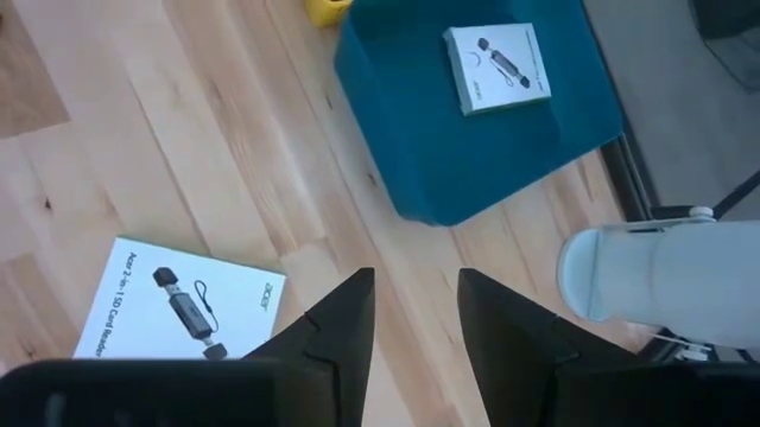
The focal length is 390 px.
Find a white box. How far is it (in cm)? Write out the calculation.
Pixel: (494, 53)
Edges: (489, 26), (506, 106)
Size in the image = sqrt((506 - 489)**2 + (106 - 26)**2) = 82 px
Actual size ~ 8.4 cm
Distance = focal length * actual size / size in the image = 390 * 8.4 / 82 = 40.0 cm
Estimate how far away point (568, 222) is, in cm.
44.2
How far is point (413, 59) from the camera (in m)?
0.377
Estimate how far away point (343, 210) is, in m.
0.335
